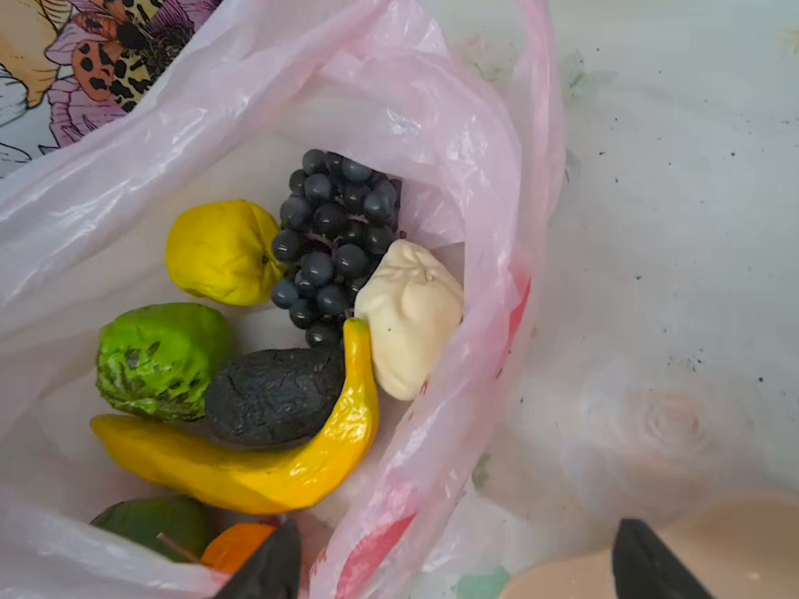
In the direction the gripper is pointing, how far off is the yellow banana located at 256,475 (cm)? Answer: Still 11.9 cm.
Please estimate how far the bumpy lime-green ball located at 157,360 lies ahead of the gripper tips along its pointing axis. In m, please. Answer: About 0.152 m along the axis.
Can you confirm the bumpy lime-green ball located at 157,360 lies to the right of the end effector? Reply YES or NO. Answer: NO
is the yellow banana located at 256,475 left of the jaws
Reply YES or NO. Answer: YES
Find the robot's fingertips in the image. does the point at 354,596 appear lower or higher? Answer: In the image, the point at 354,596 appears lower than the robot's fingertips.
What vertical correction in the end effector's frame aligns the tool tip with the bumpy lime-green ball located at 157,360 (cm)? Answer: Move the gripper 6.2 cm down.
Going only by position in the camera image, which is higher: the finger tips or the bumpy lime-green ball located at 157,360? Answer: In the camera image, the bumpy lime-green ball located at 157,360 appears higher than the finger tips.
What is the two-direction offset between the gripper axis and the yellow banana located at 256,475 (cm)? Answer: Go 10.8 cm left and 11.0 cm down.
